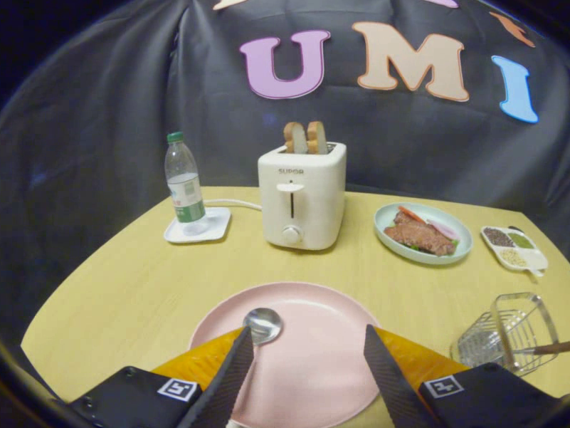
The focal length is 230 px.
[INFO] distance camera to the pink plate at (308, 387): 16.3 cm
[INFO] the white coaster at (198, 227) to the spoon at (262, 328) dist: 29.9 cm
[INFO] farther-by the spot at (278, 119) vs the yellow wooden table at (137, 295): 37.5 cm
